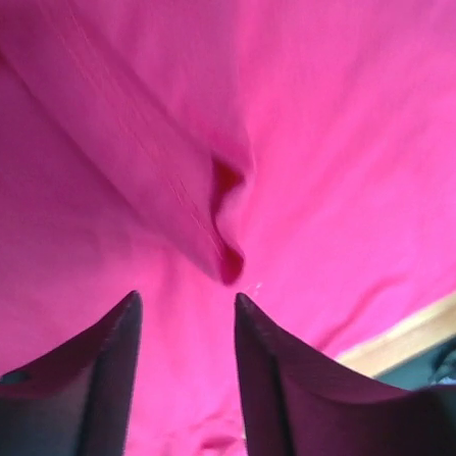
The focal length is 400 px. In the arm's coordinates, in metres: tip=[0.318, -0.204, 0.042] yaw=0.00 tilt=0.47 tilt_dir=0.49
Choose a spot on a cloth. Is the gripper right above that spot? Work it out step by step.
Cloth: at (63, 155)
Where the gripper would land: (158, 257)
Offset right in the picture ≈ -0.031 m
Offset up in the picture ≈ 0.054 m
Picture right, in the arm's axes = (cos(yaw), sin(yaw)) = (cos(0.00), sin(0.00)) = (1.000, 0.000)
Picture up, in the arm's axes = (-sin(yaw), cos(yaw)) = (0.000, 1.000)
Move = offset right × picture right + offset up × picture up = -0.031 × (1.000, 0.000) + 0.054 × (0.000, 1.000) = (-0.031, 0.054) m
Goal = tip + move = (0.318, -0.204) + (-0.031, 0.054) = (0.287, -0.150) m
Length of the move = √((-0.031)² + 0.054²) = 0.062 m
Lined up (within 0.02 m)? 0.062 ≥ 0.02, so no
